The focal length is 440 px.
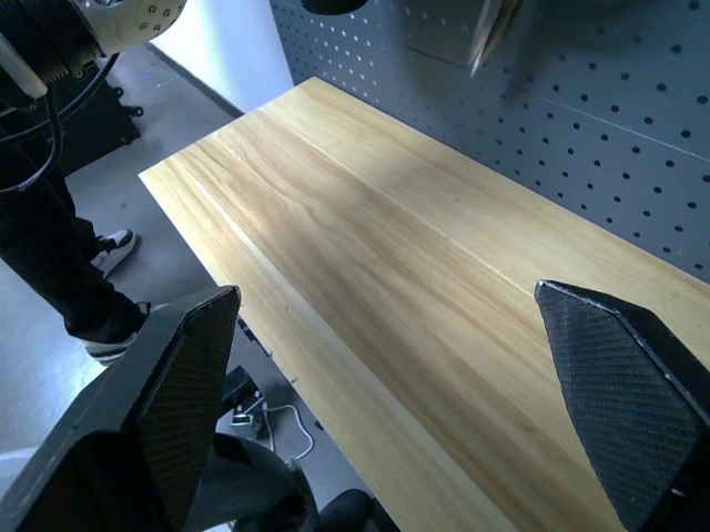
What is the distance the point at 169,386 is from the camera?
0.067 metres

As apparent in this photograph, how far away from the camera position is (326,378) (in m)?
0.353

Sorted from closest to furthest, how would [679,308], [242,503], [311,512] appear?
[679,308] < [242,503] < [311,512]

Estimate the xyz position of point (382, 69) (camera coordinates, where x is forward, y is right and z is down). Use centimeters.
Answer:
(54.3, 4.3, -24.4)

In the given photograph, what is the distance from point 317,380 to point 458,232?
7.64 inches

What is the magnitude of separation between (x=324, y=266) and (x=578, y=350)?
350mm

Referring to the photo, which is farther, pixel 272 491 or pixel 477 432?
pixel 272 491

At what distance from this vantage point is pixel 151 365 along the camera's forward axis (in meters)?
0.066

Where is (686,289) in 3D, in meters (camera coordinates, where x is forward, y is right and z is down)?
(0.347, 0.272, 0.020)

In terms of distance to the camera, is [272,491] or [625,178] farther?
[272,491]

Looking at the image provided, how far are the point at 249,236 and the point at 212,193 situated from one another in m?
0.104

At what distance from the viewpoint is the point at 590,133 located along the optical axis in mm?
360

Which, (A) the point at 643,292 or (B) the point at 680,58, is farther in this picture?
(A) the point at 643,292

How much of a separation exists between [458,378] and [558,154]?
22.9cm

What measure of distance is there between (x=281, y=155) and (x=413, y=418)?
0.377 metres

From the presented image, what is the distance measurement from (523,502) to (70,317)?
1047 millimetres

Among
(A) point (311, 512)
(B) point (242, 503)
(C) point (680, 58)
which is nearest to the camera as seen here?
(C) point (680, 58)

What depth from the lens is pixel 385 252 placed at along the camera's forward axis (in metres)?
0.424

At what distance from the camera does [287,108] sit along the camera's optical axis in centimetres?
63.7

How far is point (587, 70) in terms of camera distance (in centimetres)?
32.7

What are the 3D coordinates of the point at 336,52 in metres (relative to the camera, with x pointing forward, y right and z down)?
(0.607, -0.016, -0.297)

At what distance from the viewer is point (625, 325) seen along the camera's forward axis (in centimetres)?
7.3

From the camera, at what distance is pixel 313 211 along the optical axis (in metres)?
0.481
